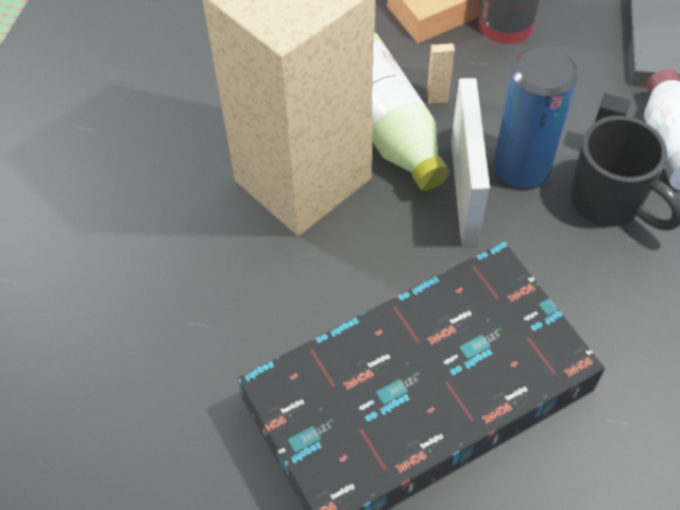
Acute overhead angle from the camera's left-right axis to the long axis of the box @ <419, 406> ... 30°
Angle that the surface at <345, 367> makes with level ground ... 0°
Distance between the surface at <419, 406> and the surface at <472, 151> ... 21.7 cm
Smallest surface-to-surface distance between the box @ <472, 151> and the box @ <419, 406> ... 2.6 cm
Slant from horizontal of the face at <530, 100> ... 90°
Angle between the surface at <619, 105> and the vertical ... 88°
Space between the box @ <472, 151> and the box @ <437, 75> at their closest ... 4.9 cm
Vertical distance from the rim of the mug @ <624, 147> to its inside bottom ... 7.0 cm
